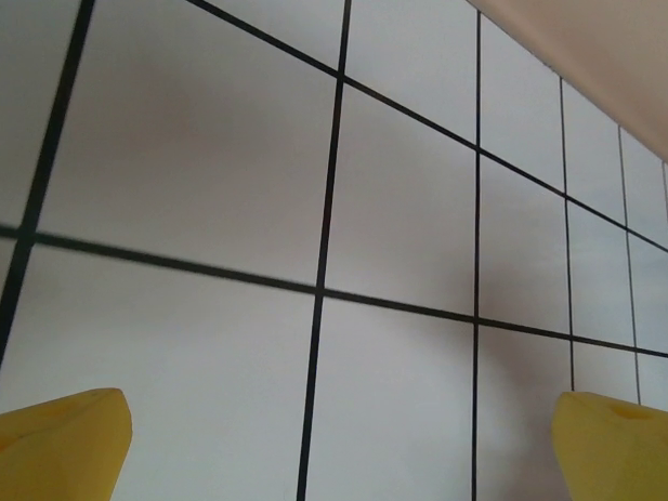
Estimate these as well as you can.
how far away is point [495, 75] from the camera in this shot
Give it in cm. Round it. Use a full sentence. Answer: From the viewpoint of this photo, point [495, 75] is 27 cm away.
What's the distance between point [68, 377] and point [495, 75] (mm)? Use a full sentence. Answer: distance from point [68, 377] to point [495, 75] is roughly 279 mm
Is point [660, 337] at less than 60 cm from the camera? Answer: Yes.
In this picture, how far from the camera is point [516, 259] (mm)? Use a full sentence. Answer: The camera sees point [516, 259] at a depth of 258 mm.
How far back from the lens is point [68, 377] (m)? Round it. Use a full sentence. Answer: The distance between the lens and point [68, 377] is 0.12 m.
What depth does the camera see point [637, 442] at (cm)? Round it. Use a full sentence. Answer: Measured from the camera, point [637, 442] is 7 cm away.
